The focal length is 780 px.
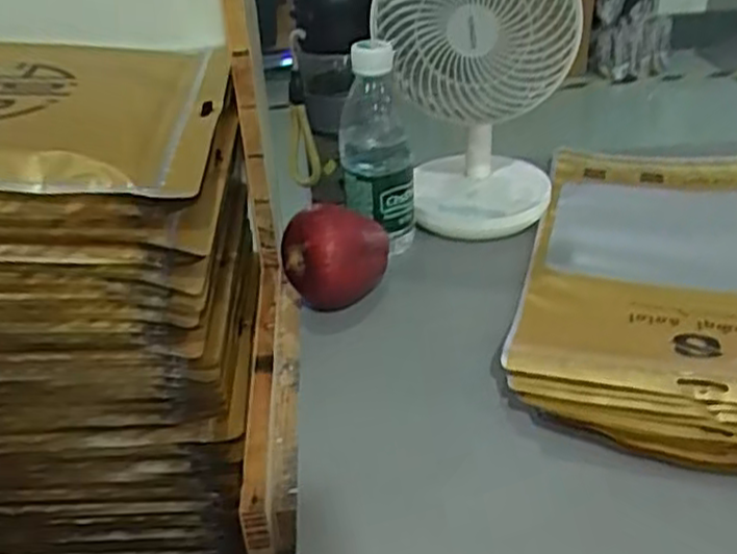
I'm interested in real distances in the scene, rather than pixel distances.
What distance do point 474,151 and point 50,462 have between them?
1.457 feet

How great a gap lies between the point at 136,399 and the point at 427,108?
339 millimetres

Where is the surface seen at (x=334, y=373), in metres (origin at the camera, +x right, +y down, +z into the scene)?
(-0.024, 0.070, 0.567)

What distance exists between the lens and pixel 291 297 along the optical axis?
2.213 feet

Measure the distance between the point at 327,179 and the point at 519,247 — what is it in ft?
0.605

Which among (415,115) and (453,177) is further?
(453,177)

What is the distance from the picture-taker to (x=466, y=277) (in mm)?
636

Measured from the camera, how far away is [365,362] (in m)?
0.566

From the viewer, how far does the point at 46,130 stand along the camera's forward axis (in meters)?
0.458

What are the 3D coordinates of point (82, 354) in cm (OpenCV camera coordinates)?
(-17.1, 4.6, 46.8)

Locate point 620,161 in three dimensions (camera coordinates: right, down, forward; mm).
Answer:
(250, -114, 776)

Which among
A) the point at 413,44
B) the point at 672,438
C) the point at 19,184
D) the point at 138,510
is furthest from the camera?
the point at 413,44

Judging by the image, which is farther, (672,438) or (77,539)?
(77,539)

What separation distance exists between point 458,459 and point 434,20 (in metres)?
0.351

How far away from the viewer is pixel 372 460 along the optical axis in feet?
1.657

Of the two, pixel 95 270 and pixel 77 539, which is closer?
pixel 95 270

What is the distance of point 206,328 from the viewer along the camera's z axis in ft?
1.565

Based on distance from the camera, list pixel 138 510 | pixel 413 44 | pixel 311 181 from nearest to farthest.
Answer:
pixel 138 510 < pixel 413 44 < pixel 311 181

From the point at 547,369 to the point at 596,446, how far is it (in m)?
0.056

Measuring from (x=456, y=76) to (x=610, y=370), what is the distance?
27.6cm

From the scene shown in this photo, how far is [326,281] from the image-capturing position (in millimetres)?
593

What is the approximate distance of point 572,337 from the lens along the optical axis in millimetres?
535

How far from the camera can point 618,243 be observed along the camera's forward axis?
2.208 feet
